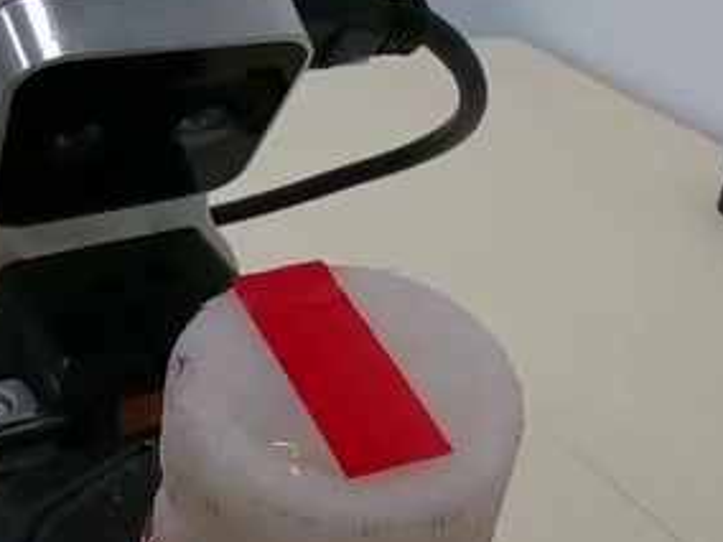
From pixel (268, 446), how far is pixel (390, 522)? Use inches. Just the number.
0.6
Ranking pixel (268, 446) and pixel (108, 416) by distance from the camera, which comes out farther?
pixel (108, 416)
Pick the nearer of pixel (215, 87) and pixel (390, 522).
pixel (390, 522)
